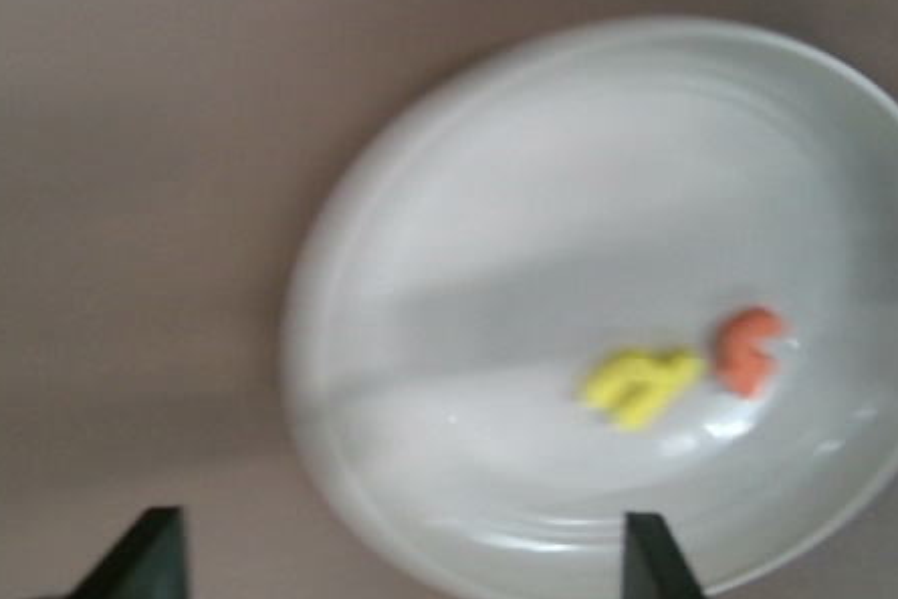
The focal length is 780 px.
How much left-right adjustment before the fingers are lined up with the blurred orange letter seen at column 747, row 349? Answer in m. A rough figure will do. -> It's 0.10 meters to the right.
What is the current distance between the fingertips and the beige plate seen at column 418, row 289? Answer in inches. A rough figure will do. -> 3 inches, roughly.
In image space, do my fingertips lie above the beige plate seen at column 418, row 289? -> No.
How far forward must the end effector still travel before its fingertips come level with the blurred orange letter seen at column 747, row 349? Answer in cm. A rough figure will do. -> Close to 9 centimeters.
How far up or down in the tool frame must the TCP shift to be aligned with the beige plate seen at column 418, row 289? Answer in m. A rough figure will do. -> It's 0.04 meters up.
